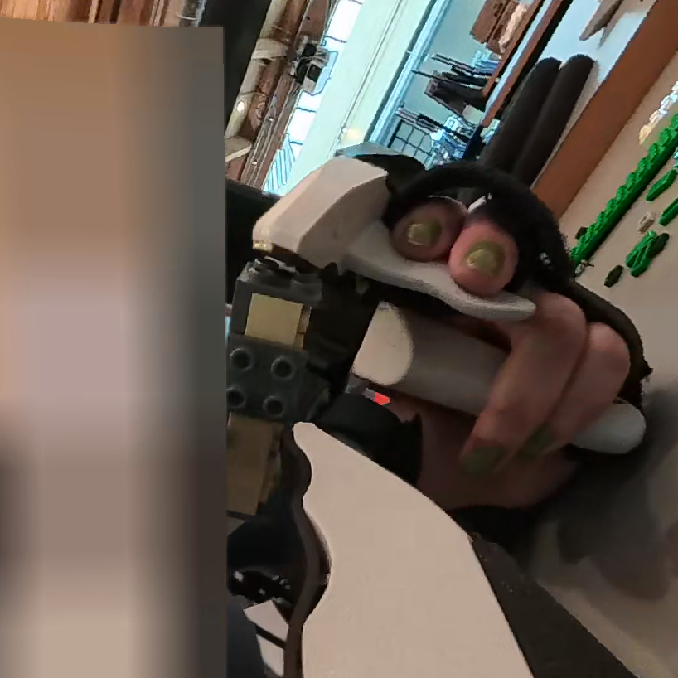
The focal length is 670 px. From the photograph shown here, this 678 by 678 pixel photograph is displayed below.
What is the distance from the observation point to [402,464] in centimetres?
21.8

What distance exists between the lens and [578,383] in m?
0.207

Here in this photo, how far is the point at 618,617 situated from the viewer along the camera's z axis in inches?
7.06

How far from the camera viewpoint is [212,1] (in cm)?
505.4

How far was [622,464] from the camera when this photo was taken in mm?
232

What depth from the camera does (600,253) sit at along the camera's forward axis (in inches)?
16.07

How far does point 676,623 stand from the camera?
15.8 centimetres

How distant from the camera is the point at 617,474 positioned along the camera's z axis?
9.12 inches

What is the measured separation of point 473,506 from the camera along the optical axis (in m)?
0.264

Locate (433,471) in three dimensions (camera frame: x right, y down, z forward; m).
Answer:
(0.031, 0.049, 0.230)
